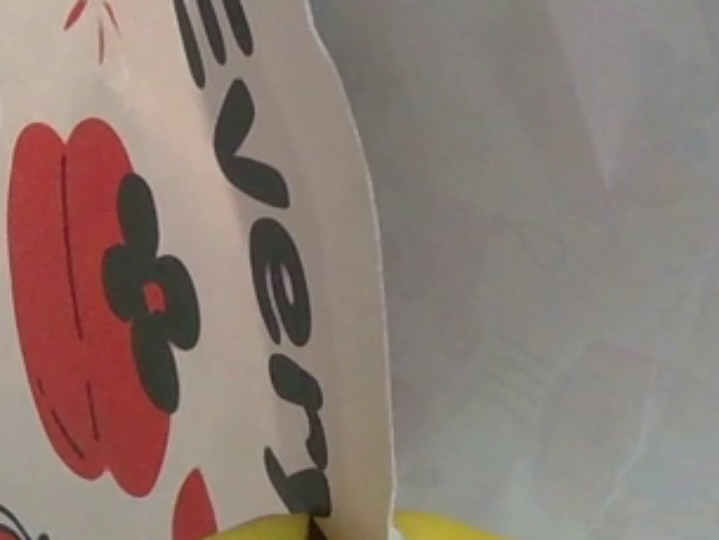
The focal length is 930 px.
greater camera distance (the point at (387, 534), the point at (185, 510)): The point at (185, 510).
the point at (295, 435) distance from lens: 9.4 cm.
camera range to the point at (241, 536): 8.4 cm.
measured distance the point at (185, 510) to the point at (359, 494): 4.7 cm.
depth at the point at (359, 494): 8.2 cm.
